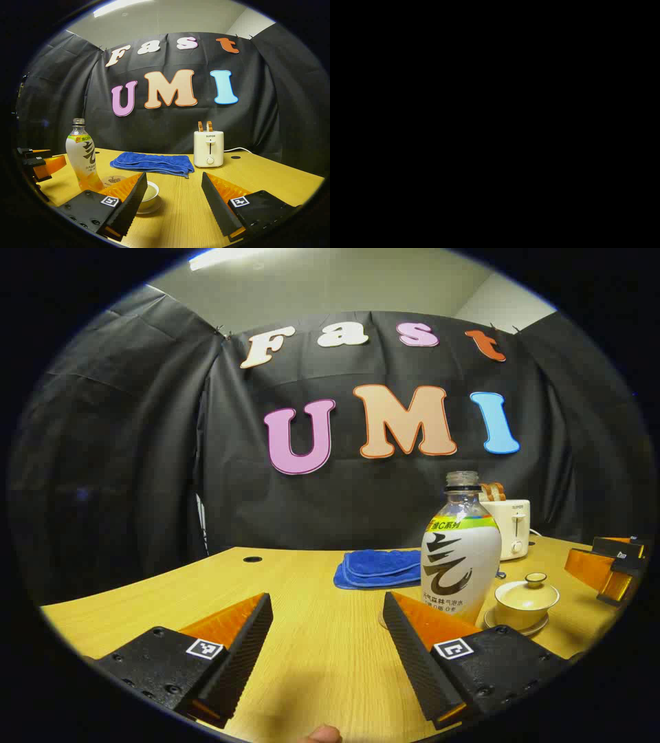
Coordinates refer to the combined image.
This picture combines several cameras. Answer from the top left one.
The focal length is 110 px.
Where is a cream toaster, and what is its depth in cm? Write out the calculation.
Pixel: (209, 148)
Opposite edges: (193, 144), (224, 144)
Size in pixels = 224 - 193 = 31 px
Physical size ≈ 12.6 cm
Distance from the camera = focal length × physical size / size in pixels = 110 × 12.6 / 31 = 44.7 cm
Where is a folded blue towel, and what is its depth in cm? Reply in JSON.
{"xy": [153, 162], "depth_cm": 41.8}
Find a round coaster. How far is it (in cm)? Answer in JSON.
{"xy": [112, 180], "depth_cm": 26.9}
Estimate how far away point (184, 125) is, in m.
0.79
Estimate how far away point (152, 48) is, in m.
0.93
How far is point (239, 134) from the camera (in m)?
0.65
